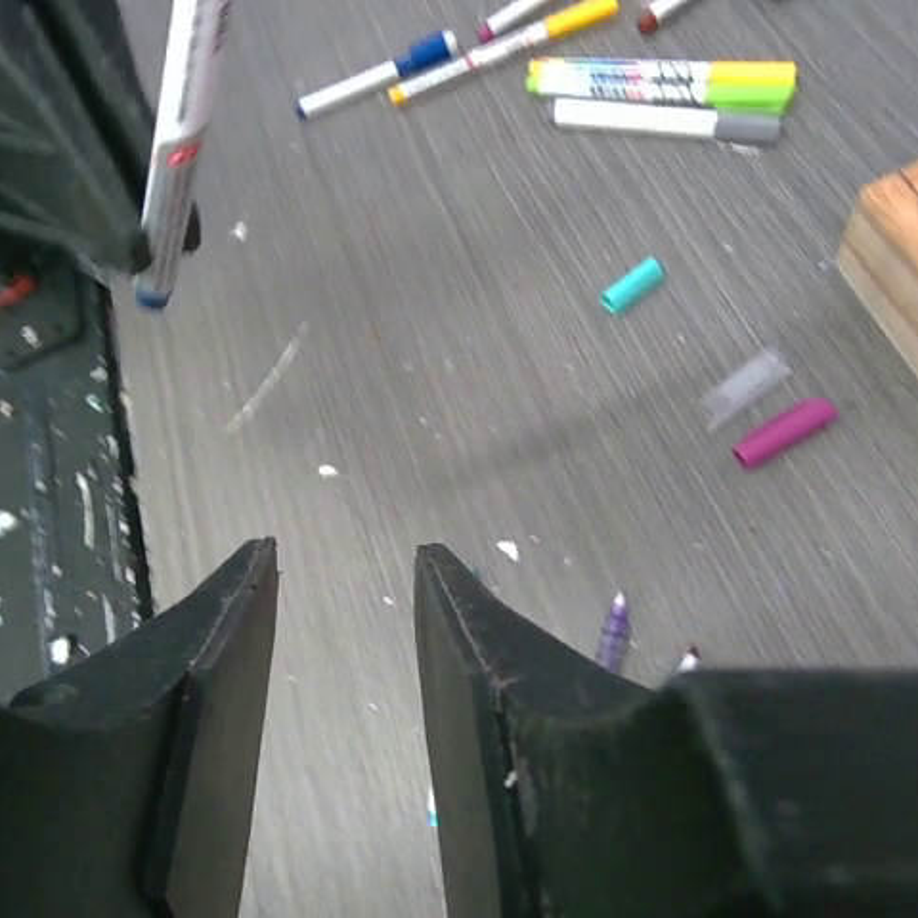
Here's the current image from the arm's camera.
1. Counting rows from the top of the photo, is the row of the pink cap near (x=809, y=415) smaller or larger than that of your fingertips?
Smaller.
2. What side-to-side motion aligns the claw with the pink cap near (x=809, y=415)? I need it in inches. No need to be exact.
8 to the right
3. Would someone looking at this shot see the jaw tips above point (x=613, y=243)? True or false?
False.
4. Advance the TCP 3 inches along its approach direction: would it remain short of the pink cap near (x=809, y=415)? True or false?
True.
